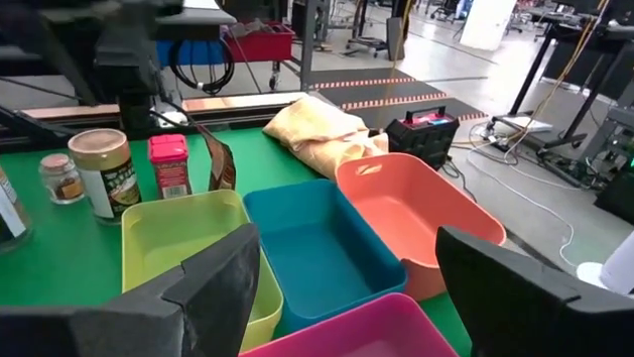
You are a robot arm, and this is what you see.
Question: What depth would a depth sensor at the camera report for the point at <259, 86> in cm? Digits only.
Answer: 329

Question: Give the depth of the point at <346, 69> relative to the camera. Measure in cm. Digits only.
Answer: 421

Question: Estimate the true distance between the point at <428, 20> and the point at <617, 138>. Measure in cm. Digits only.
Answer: 435

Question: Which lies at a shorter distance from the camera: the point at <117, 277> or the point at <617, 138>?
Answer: point at <117, 277>

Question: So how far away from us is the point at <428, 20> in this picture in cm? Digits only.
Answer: 602

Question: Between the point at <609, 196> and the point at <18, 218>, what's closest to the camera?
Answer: point at <18, 218>

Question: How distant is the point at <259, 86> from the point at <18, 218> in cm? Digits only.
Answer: 309

